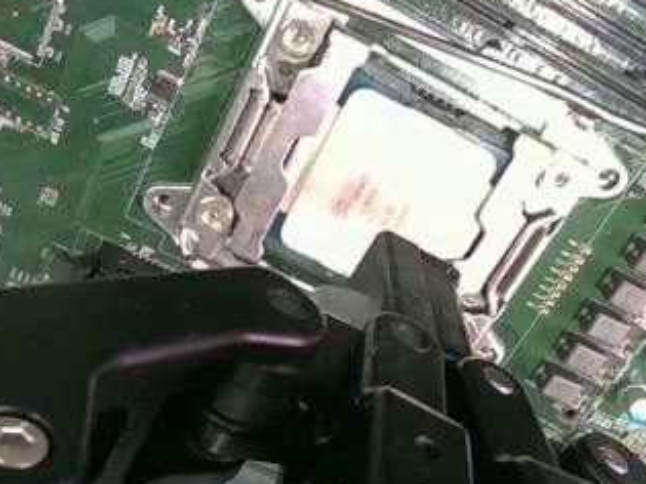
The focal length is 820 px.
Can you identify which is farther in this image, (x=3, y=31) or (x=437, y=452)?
(x=3, y=31)

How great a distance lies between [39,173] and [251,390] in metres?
0.117

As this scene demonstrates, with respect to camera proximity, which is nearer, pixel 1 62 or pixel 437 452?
pixel 437 452

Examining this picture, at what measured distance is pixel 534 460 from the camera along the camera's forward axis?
0.336ft

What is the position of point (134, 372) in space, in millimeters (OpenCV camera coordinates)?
(-21, 15, 90)

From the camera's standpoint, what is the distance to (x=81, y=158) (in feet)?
0.662

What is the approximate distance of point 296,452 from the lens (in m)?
0.116

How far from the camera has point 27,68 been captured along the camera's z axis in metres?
0.194

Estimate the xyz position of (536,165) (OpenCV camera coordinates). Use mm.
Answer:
(51, -18, 195)

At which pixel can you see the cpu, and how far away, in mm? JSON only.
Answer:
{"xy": [402, 181], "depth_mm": 195}

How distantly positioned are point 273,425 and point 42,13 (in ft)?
0.401

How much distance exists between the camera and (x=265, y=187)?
0.196 m

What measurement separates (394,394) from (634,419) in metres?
0.145

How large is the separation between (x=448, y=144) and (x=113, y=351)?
0.120m

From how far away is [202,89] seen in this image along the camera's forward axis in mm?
195

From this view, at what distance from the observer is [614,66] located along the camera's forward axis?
0.190m

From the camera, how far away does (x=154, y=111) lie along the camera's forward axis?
197 millimetres

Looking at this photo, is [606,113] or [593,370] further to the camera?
[593,370]
